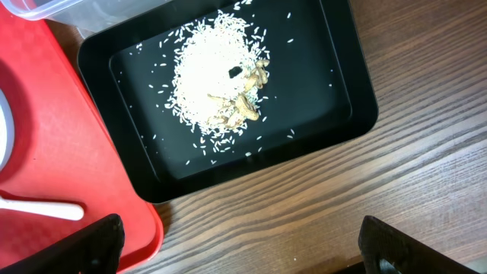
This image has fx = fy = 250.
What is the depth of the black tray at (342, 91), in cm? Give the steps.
Actual size ≈ 27.0 cm
Opposite edges: (105, 122), (357, 38)
Apparent size = √((357 - 105)² + (122 - 38)²) = 266 px
Distance = focal length × actual size / apparent size = 250 × 27.0 / 266 = 25.4 cm
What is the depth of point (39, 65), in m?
0.287
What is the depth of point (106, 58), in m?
0.277
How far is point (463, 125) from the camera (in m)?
0.281
